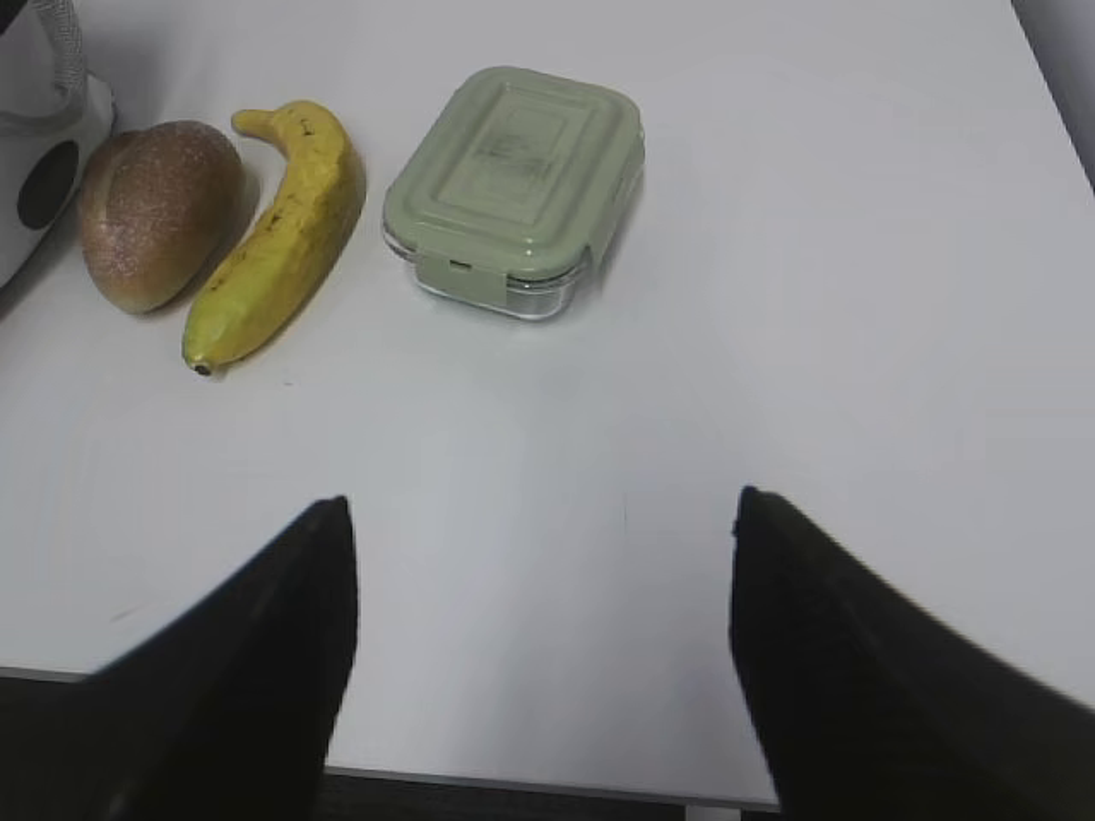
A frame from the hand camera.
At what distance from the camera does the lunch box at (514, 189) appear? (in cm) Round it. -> 41 cm
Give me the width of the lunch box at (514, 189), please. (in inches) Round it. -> 4 in
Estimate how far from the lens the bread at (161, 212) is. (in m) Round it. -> 0.40 m
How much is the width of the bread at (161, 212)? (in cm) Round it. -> 10 cm
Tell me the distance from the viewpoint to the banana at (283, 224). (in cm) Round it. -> 42 cm
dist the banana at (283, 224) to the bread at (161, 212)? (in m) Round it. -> 0.05 m
